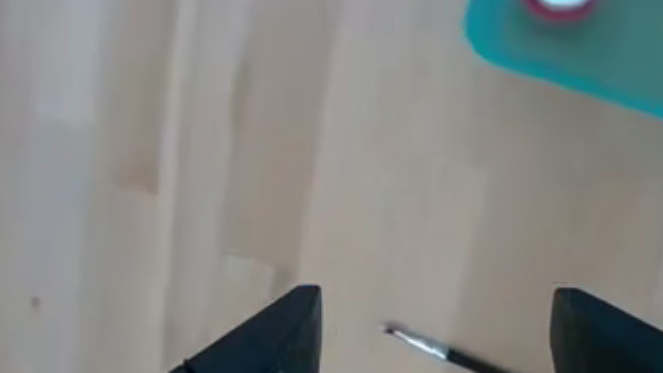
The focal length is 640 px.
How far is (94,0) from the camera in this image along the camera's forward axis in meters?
0.383

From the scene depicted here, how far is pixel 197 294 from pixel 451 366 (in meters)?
0.157

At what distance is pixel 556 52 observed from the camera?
12.22 inches

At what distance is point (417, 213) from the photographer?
1.130ft

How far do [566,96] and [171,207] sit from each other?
23.2 cm

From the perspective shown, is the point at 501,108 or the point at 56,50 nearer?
the point at 501,108

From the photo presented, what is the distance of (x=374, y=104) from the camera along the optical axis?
0.343 m

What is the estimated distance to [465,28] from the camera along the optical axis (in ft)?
1.038

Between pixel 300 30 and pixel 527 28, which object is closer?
pixel 527 28

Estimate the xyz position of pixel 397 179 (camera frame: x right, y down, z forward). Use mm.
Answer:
(36, -4, 345)

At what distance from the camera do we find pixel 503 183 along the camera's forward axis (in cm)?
32.8

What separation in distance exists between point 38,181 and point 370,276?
0.718 feet

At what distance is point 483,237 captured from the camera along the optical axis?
336 mm

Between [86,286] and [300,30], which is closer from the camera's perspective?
[300,30]

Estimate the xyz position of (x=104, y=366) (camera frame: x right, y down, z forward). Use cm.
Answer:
(-14.6, 11.7, 42.3)

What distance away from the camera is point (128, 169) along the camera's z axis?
1.292ft

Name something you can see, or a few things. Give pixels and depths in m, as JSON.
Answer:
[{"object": "brush", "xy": [473, 364], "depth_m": 0.348}]

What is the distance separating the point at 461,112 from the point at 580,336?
250 mm
